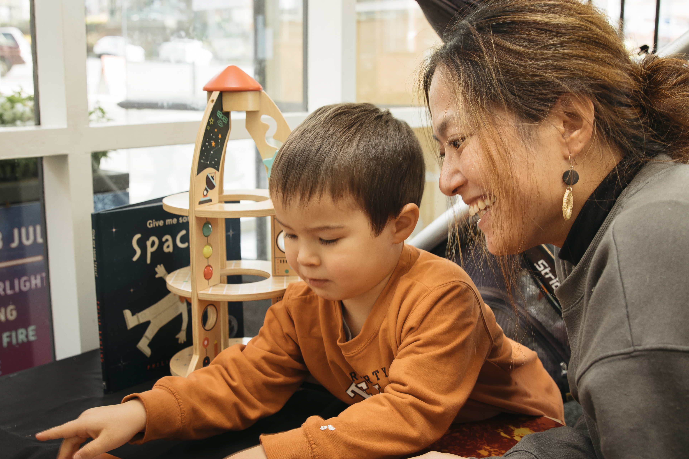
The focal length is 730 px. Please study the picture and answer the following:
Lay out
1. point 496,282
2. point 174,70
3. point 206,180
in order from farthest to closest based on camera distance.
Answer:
point 174,70 > point 496,282 > point 206,180

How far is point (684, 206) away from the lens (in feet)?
2.21

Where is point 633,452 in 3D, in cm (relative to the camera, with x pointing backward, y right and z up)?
(-61, 24, -19)

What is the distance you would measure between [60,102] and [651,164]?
120cm

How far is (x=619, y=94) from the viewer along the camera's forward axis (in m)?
0.84

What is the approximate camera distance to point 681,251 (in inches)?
25.3

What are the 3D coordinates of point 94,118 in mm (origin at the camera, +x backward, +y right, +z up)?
(-1798, -613, 272)

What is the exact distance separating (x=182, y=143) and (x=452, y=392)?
1057 millimetres

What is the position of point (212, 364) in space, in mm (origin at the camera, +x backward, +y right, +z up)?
(-1144, -208, -213)

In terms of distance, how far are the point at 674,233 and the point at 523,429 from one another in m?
0.53

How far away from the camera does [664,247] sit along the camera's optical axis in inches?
25.6

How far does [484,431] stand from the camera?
108 centimetres

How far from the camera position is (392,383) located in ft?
3.23

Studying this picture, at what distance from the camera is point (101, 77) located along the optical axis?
187 centimetres

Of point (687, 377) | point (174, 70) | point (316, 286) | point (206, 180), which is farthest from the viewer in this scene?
point (174, 70)

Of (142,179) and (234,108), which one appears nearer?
(234,108)

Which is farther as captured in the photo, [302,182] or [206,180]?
[206,180]

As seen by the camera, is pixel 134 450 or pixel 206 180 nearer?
pixel 134 450

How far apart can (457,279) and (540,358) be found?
0.68m

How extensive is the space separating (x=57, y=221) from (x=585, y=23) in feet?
3.95

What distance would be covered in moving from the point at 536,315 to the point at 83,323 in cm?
101

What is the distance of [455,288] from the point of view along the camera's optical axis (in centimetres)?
105

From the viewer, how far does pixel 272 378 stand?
1140 mm
